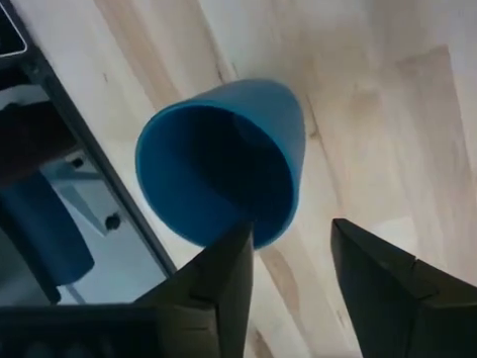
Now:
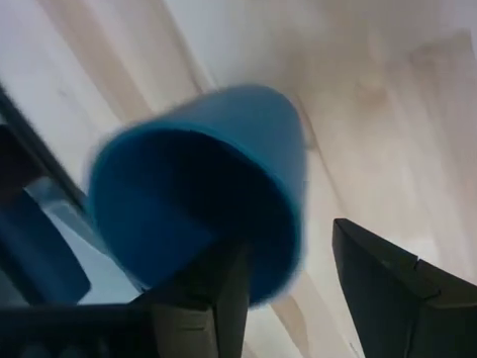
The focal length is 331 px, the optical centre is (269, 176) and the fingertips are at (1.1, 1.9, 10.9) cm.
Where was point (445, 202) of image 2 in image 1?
[423, 190]
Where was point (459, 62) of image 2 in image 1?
[438, 73]
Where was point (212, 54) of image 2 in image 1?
[234, 48]
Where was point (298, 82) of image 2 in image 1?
[305, 79]
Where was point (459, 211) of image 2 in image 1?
[434, 198]
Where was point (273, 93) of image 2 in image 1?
[284, 87]
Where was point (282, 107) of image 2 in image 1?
[290, 99]
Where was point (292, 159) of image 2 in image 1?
[297, 143]
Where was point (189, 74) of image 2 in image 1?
[215, 67]
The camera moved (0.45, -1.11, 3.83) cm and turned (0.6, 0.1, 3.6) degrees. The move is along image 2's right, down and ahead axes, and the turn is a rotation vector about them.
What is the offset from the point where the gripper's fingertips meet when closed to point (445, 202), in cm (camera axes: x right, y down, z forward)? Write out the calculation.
Match in image 1: (423, 190)
Lens distortion: small
Corrected for the turn = (423, 190) rotated by (-0.6, -0.1, -3.6) degrees = (423, 184)
Disparity in x = 423 - 445 = -22 px
Pixels from centre = 423 - 269 = 154 px
Depth = (focal length * move right - pixels from centre * move ahead) / disparity = (331 * 0.45 - 154 * 3.83) / (-22) = (148.95 - 589.82) / (-22) = -440.87 / (-22) = 20.0 cm
Right of the camera = (x - centre x) * depth / focal length = (445 - 269) * 20.0 / 331 = 10.6 cm
Down from the camera = (y - centre y) * depth / focal length = (202 - 176) * 20.0 / 331 = 1.6 cm
From the fingertips = (right, down, depth) - fingertips = (10.6, 1.6, 20.0) - (1.1, 1.9, 10.9) = (9.5, -0.3, 9.1) cm
Would closing now pinch that exact spot? no
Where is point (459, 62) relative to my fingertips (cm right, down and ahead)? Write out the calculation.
Match in image 1: (438, 73)
Lens distortion: small
Corrected for the turn = (438, 73) rotated by (-0.6, -0.1, -3.6) degrees = (430, 67)
Disparity in x = 430 - 459 = -29 px
Pixels from centre = 430 - 269 = 161 px
Depth = (focal length * move right - pixels from centre * move ahead) / disparity = (331 * 0.45 - 161 * 3.83) / (-29) = (148.95 - 616.63) / (-29) = -467.68 / (-29) = 16.1 cm
Right of the camera ≈ 9.4 cm
Down from the camera ≈ -5.6 cm
From the fingertips = (right, down, depth) - fingertips = (9.4, -5.6, 16.1) - (1.1, 1.9, 10.9) = (8.3, -7.5, 5.2) cm
Would closing now pinch that exact spot? no
